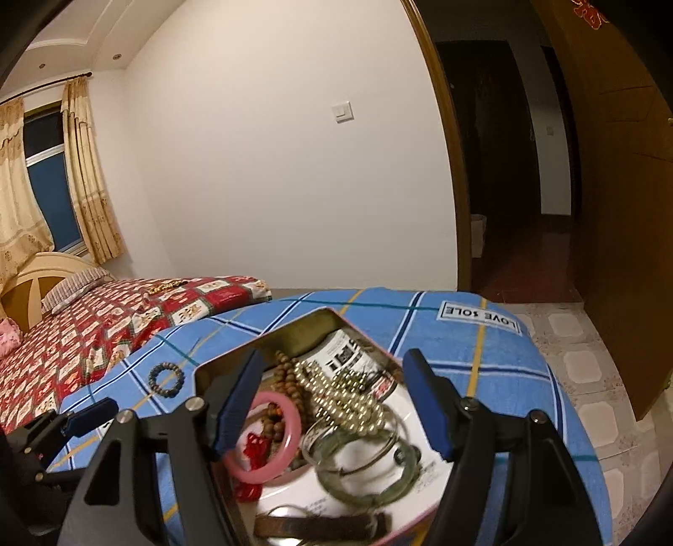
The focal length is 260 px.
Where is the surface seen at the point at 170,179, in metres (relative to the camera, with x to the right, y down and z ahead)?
(-1.232, -0.839, 1.605)

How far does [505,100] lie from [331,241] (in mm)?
2287

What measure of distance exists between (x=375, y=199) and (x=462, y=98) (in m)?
1.825

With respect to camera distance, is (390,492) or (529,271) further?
(529,271)

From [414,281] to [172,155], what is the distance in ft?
6.159

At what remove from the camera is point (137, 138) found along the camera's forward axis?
1537 millimetres

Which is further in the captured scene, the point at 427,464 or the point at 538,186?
the point at 538,186

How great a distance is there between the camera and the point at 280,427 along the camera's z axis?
166mm

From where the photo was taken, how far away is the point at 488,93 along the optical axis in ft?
5.142

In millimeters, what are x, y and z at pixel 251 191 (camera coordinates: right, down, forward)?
(-450, -558, 1394)

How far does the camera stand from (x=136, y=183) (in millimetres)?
1702

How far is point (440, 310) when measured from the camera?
0.253 meters

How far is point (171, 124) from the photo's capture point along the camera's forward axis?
4.412 ft

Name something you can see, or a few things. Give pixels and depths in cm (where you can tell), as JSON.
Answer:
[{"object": "pearl strand", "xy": [345, 395]}, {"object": "brown strap", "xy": [320, 525]}, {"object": "red tassel", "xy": [253, 452], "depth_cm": 15.7}]

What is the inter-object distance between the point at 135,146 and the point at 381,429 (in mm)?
2682

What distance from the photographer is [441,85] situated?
760 mm

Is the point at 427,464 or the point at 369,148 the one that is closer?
the point at 427,464

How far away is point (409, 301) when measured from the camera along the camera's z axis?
284mm
